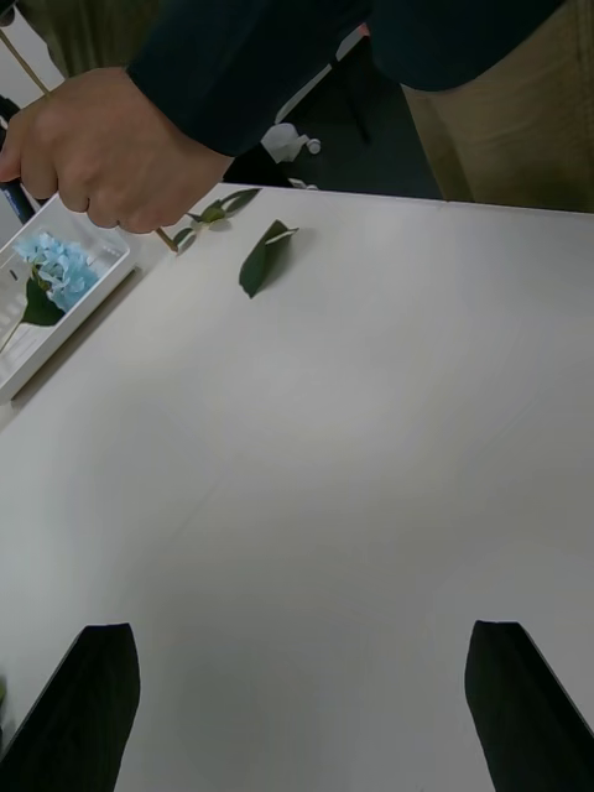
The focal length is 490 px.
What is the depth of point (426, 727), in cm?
26.8
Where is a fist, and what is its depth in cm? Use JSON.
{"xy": [102, 144], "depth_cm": 30.8}
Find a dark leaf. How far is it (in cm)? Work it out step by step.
Pixel: (235, 202)
Edge pixels: (224, 210), (257, 188)
Span in the image = √((257 - 224)² + (210 - 188)²) = 40 px
Actual span ≈ 6.1 cm
Distance = focal length × actual span / span in the image = 490 × 6.1 / 40 = 74.7 cm
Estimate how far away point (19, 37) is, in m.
1.90
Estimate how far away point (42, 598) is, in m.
0.49
